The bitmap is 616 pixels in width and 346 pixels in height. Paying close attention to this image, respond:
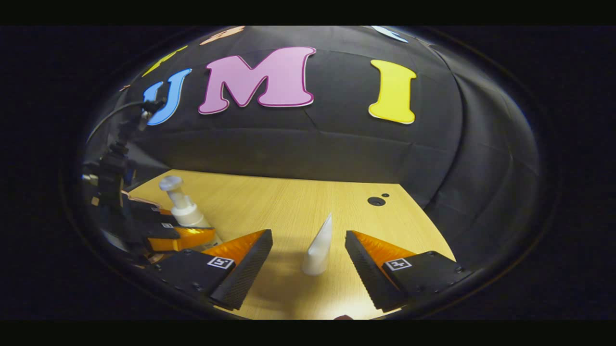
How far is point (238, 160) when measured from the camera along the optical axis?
1.623ft

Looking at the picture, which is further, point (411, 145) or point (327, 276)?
point (411, 145)

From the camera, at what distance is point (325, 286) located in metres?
0.167

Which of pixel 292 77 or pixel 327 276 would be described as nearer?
pixel 327 276

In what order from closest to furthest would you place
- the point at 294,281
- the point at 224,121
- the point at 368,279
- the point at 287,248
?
1. the point at 368,279
2. the point at 294,281
3. the point at 287,248
4. the point at 224,121

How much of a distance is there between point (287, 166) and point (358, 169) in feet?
0.847

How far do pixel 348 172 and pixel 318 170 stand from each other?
4.35 inches

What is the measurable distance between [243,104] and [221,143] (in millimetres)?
189

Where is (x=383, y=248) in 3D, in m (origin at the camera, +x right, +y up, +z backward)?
(0.063, -0.061, -0.098)

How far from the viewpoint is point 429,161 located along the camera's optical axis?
17.97 inches

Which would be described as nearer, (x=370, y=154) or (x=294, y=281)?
(x=294, y=281)

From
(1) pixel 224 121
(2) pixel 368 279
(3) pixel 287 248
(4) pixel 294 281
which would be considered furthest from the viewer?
(1) pixel 224 121

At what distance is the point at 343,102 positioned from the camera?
362 millimetres

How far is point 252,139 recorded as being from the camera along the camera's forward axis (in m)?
0.446

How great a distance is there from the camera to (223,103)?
0.347 meters

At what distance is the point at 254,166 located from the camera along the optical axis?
515mm

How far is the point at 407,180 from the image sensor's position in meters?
0.532

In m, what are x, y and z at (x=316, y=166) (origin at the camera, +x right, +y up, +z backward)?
(0.028, 0.070, -0.512)

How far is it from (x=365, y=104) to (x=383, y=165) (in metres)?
0.267

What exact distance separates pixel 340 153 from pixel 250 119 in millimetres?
332

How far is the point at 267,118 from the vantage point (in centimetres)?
40.4

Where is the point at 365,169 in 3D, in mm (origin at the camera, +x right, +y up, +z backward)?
(212, 64, -510)

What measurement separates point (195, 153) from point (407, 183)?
955mm
